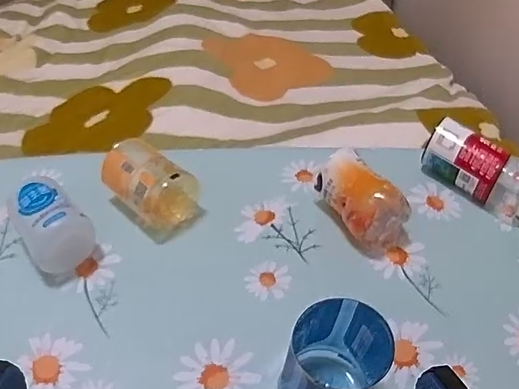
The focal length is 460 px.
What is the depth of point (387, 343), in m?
0.271
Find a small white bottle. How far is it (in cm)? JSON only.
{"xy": [57, 234], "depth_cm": 36.3}
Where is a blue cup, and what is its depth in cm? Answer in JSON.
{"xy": [339, 352], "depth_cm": 33.4}
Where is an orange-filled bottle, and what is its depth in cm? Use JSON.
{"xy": [160, 193], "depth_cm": 39.6}
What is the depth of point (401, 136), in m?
0.681
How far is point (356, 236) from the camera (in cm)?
41.2
